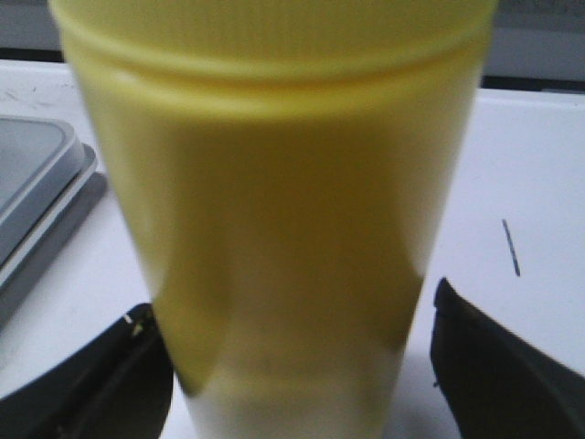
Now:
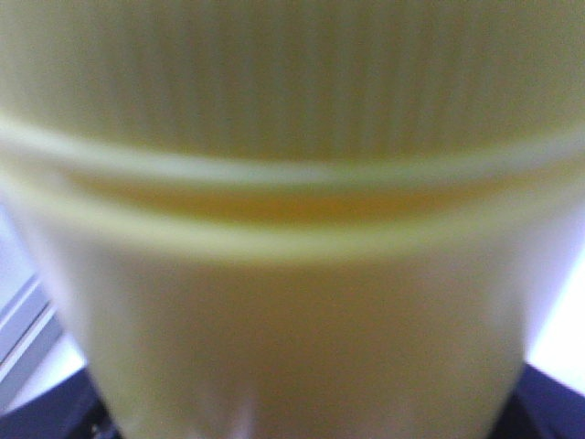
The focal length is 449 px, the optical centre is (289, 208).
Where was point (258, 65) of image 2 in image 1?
out of view
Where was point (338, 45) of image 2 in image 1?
out of view
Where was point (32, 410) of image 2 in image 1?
on the gripper
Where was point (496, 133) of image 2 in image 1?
out of view
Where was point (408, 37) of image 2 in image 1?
out of view
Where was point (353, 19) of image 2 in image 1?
out of view
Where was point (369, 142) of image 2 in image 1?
out of view
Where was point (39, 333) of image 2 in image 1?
[47, 221]
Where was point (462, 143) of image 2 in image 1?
out of view
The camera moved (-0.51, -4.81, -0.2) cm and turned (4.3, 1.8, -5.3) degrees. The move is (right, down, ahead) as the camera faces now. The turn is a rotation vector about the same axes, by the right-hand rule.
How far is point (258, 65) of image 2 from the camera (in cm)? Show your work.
In image 1: out of view, so can't triangulate
Depth ≈ 19.9 cm
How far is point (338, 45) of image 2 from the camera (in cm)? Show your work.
In image 1: out of view, so can't triangulate
Depth ≈ 20.1 cm
